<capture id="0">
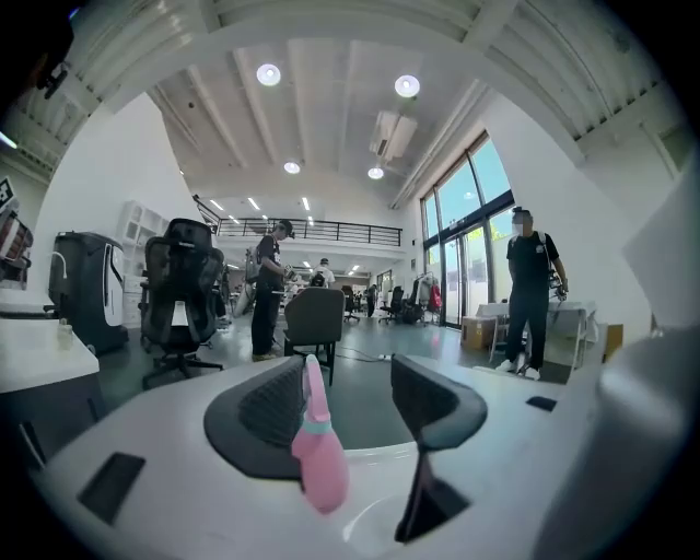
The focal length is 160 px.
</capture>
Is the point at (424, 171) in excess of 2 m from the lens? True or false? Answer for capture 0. true
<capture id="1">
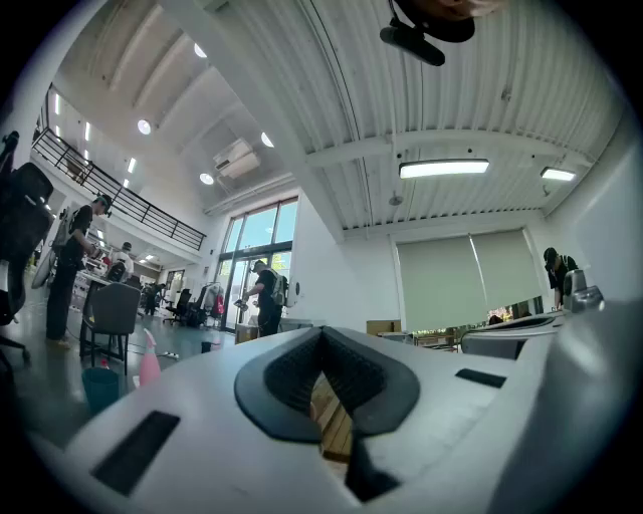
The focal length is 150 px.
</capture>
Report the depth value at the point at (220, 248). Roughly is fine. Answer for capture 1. That's 5.0 m.
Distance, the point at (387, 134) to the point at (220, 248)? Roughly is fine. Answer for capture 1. 5.9 m or so.
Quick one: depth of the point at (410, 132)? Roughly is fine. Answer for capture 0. About 3.3 m from the camera.
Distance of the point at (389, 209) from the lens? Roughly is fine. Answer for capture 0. It's 6.2 m away.
